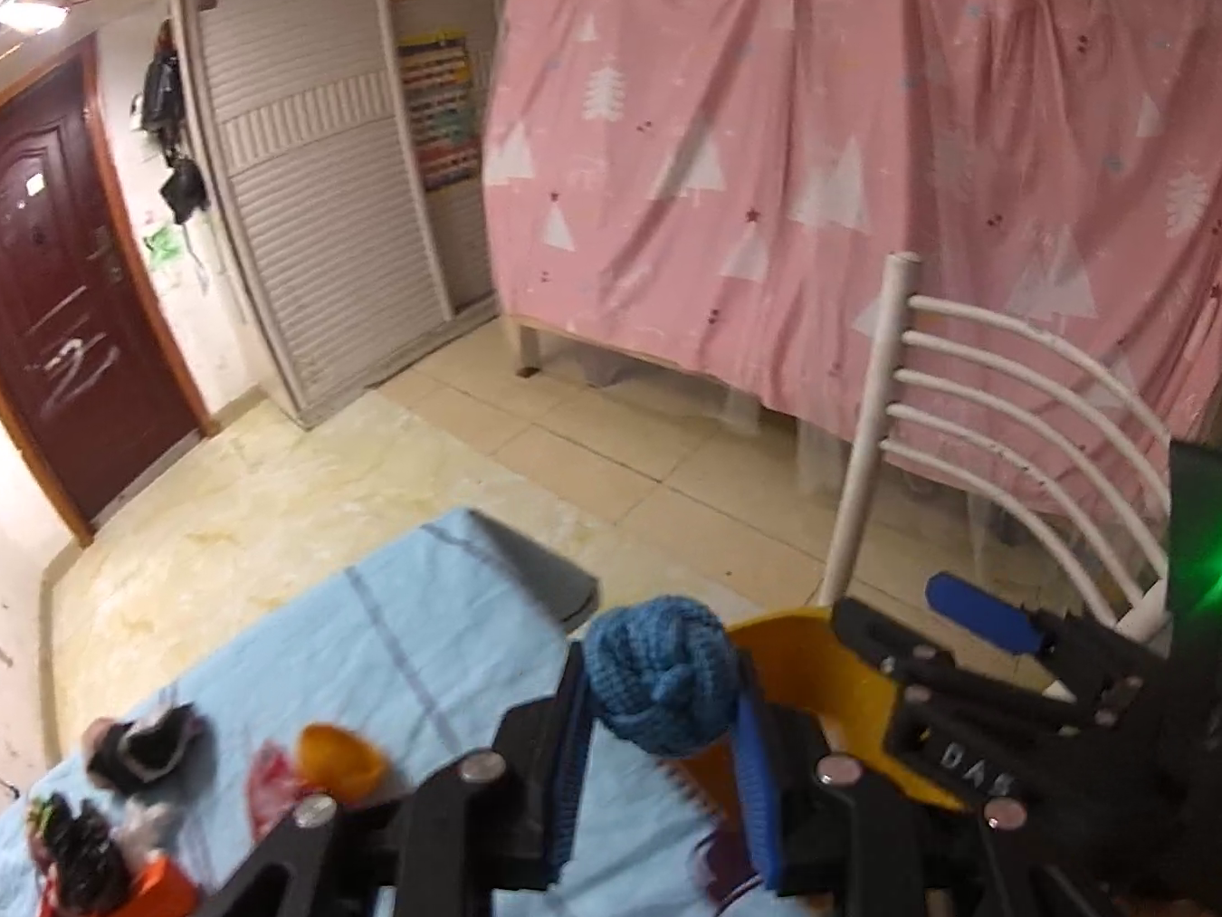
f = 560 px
**Question:** I need the width of the blue yarn ball. Answer in millimeters. Reply in plain English.
**Answer:** A gripper closing on the blue yarn ball needs an opening of about 28 mm.

**Question:** Estimate the real-world distance between the blue table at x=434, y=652 and the blue yarn ball at x=659, y=680. Answer in millimeters. Reply in plain English.
**Answer:** From the blue table to the blue yarn ball it is 203 mm.

**Question:** How far away does the blue table sit from the point where this was shot? Answer in millimeters. Reply in plain English.
**Answer:** The blue table appears at a camera distance of 266 mm.

